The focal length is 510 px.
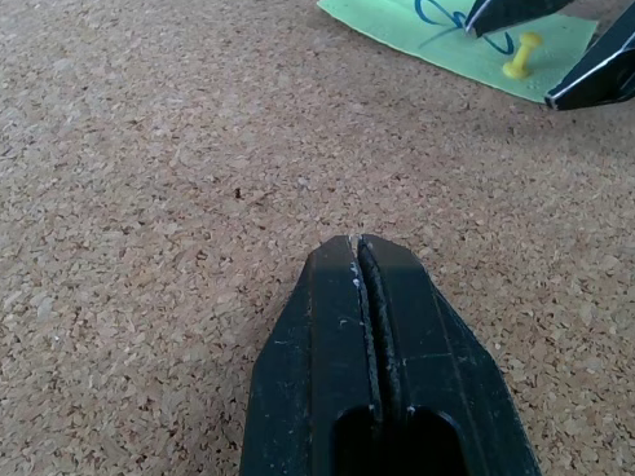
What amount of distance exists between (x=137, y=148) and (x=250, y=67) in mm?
44

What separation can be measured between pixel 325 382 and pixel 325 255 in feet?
0.113

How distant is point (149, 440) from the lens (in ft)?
0.286

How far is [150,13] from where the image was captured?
0.166m

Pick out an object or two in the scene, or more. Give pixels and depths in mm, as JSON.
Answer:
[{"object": "pushpin", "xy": [521, 53], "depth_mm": 155}]

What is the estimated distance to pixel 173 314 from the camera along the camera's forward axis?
10.1 centimetres

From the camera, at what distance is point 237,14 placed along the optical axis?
168 mm

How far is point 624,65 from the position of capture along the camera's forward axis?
0.121m

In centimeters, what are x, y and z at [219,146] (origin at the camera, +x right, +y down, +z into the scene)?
(-2.5, -2.4, 13.0)

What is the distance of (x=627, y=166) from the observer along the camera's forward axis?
0.136 meters

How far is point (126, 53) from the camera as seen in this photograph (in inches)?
5.97

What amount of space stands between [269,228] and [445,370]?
61 mm

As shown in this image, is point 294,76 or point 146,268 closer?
point 146,268

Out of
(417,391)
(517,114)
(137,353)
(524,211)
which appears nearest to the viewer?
(417,391)

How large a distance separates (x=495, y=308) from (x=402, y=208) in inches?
1.22

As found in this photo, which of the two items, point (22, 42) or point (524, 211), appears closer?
point (524, 211)

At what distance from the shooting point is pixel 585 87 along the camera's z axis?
125mm

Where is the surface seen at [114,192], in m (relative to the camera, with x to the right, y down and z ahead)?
(-0.048, -0.011, 0.119)
